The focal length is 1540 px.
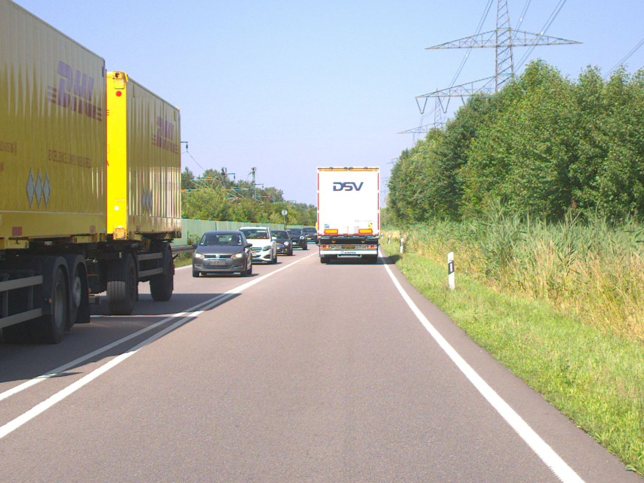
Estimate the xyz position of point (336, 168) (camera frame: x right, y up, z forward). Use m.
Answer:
(0.60, 2.91, 62.27)

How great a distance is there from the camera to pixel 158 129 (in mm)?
27644

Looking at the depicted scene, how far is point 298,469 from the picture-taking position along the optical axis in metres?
9.69

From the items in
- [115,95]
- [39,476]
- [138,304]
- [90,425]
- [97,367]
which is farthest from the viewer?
[138,304]

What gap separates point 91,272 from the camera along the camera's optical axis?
21231 mm

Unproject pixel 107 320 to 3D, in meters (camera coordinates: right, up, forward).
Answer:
(-3.41, -1.25, 24.68)

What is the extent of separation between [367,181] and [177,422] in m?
50.5

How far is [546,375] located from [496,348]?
3.46 metres

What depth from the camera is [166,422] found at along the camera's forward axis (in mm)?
11949

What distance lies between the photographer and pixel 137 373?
16033 mm

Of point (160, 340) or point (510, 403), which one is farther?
point (160, 340)

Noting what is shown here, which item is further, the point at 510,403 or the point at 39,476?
the point at 510,403

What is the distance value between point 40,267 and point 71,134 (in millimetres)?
1944

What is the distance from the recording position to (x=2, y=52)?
1651cm

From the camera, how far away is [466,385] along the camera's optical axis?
14807 millimetres

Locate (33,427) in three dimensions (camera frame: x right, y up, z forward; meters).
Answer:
(-2.19, -1.40, 11.77)

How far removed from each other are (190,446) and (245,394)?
3.35 meters

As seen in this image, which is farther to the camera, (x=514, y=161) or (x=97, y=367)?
(x=514, y=161)

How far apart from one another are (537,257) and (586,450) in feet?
69.4

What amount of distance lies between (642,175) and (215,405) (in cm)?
3379

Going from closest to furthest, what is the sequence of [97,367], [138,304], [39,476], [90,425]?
[39,476] → [90,425] → [97,367] → [138,304]

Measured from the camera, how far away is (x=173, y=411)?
1270 centimetres

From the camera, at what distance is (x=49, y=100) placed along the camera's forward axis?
1832 centimetres
